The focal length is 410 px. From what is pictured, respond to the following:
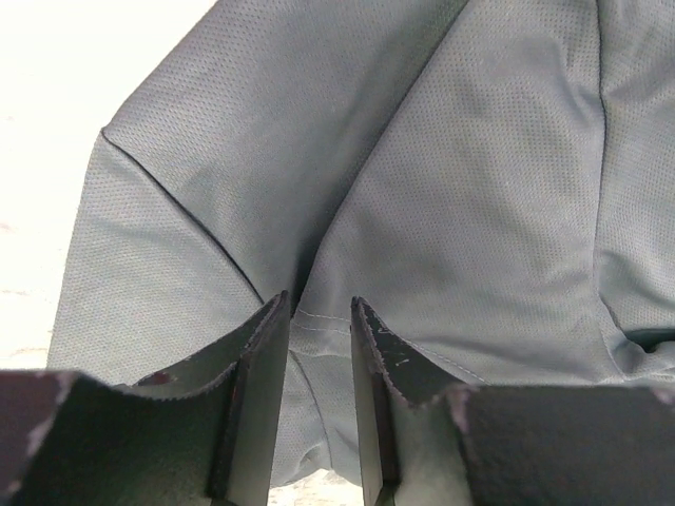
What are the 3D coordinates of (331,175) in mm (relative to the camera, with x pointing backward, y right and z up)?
(-147, -2, 28)

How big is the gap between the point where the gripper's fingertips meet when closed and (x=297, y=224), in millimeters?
31

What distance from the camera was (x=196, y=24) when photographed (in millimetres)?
118

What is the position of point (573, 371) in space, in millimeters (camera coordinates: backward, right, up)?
(-188, 109, -53)

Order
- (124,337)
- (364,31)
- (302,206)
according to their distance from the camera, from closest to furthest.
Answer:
(364,31), (302,206), (124,337)

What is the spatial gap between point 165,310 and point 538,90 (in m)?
0.16

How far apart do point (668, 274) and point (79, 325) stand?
0.794 ft

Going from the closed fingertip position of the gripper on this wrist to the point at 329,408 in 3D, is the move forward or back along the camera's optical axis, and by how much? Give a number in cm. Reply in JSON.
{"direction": "forward", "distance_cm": 4.6}

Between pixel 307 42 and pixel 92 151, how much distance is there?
78mm

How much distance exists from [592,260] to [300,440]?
152mm

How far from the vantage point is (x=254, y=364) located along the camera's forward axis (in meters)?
0.09

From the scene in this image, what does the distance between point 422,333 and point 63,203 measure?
0.475 ft

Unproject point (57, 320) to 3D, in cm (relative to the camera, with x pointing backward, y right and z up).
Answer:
(-16.4, -11.2, -2.6)

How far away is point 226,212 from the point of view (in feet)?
0.47

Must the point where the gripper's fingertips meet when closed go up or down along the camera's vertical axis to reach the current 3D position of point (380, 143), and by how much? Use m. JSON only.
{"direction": "up", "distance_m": 0.055}

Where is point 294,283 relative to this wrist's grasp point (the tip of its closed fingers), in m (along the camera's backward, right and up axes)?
(-0.016, -0.011, 0.007)

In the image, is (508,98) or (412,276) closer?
(508,98)

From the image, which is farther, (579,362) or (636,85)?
(579,362)

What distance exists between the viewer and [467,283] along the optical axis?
164 mm

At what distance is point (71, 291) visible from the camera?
0.520 ft

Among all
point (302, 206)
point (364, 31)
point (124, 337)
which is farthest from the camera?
point (124, 337)

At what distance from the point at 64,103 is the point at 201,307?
8.5cm

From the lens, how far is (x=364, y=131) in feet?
0.46

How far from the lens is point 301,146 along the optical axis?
0.14 meters

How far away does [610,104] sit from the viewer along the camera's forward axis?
0.449 ft

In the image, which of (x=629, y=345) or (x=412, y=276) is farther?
(x=629, y=345)

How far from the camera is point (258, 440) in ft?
0.30
